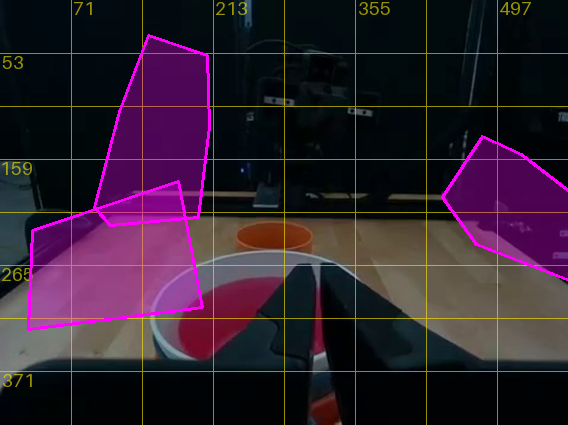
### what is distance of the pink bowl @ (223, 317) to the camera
~31.2 cm.

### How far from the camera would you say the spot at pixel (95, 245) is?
~60.3 cm.

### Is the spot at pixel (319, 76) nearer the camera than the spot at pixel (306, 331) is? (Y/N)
N.

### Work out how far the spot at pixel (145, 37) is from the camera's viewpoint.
~96.1 cm.

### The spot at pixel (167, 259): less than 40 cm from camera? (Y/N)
N.

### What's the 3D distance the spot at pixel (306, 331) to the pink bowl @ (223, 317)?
~25.9 cm.

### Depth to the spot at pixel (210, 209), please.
~74.9 cm.

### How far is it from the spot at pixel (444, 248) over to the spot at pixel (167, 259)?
~42.6 cm.

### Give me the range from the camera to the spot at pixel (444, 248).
~60.7 cm.

